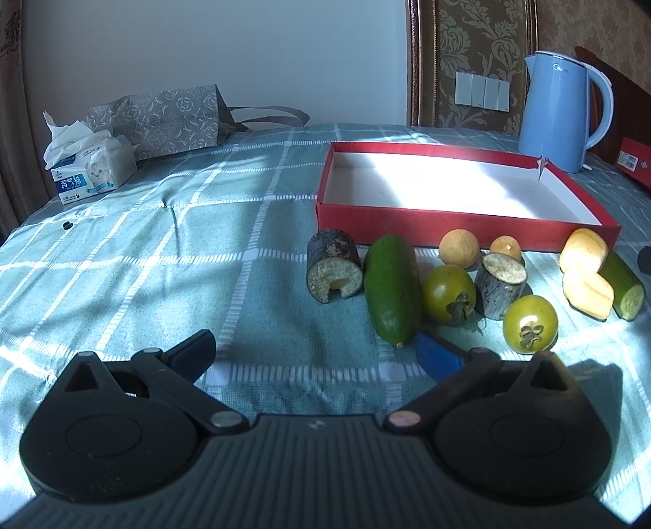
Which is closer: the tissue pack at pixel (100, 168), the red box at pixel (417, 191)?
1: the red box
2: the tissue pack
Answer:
1
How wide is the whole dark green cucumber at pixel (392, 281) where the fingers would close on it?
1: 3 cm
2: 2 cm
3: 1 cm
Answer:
1
